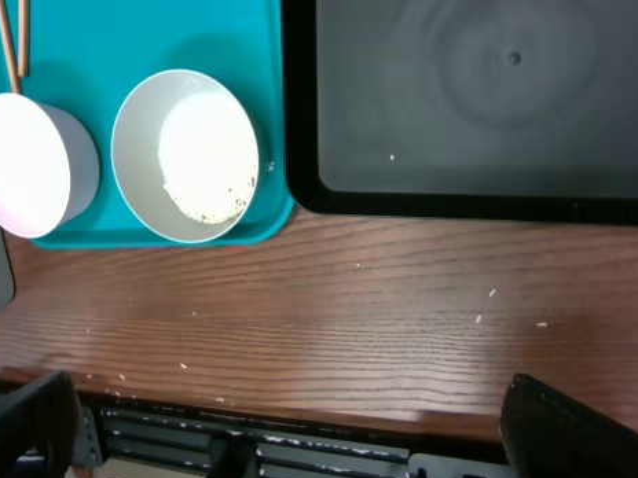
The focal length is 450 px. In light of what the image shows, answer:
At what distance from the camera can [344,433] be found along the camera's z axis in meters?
0.363

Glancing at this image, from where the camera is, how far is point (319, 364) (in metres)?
0.363

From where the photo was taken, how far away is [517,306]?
30.7cm

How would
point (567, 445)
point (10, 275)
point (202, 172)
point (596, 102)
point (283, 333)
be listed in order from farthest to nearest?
point (10, 275), point (283, 333), point (202, 172), point (596, 102), point (567, 445)

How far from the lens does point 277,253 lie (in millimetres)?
353

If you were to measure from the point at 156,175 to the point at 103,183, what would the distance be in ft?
0.239

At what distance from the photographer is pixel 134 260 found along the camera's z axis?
39.9 cm

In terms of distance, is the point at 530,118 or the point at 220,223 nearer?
the point at 530,118

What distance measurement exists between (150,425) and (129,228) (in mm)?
190

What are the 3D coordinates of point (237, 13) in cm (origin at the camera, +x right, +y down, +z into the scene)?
(-5.9, -16.3, 31.6)

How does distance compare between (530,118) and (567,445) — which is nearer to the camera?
(567,445)

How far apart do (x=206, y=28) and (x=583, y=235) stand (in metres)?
0.294

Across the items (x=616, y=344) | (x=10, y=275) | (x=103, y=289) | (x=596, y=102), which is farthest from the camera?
(x=10, y=275)

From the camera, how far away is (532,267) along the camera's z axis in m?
0.298

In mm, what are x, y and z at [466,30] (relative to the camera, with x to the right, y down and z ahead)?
(90, -127, 277)

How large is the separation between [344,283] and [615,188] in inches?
7.12

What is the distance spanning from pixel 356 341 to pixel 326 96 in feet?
0.602

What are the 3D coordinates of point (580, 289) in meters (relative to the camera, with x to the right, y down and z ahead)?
(0.164, 0.032, 0.293)

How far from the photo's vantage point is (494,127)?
284 mm

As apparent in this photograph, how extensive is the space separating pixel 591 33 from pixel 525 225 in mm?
115

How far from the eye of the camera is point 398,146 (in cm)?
30.4

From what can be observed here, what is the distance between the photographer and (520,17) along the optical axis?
267 mm
